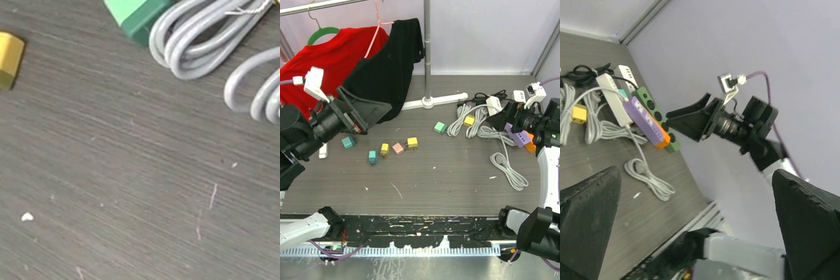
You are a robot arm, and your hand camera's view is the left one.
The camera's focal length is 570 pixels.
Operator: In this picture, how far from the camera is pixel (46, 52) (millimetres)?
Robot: 472mm
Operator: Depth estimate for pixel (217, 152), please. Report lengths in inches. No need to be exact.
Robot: 15in
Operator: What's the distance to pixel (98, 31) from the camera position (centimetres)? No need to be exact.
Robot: 45cm
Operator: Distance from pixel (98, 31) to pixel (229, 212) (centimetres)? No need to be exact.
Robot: 18cm
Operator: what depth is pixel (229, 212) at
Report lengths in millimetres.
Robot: 374mm
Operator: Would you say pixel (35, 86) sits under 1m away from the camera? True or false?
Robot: true
